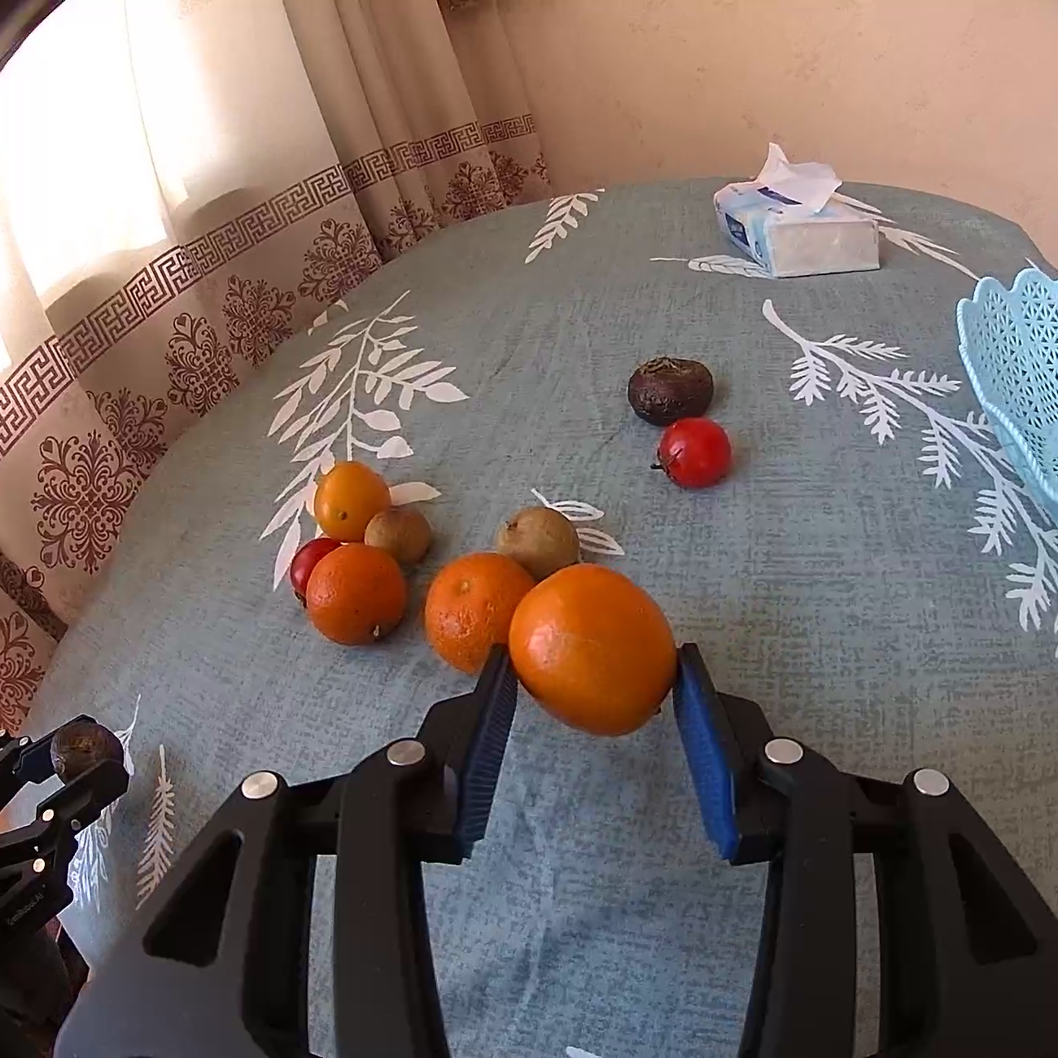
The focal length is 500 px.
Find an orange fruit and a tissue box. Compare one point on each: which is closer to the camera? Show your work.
Orange fruit: pixel (593, 648), depth ≈ 10.6 cm
Tissue box: pixel (788, 237), depth ≈ 28.0 cm
Comparison: 10.6 < 28.0
Closer: orange fruit
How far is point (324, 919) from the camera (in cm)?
10.7
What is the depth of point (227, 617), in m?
0.208
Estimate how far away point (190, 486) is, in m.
0.298
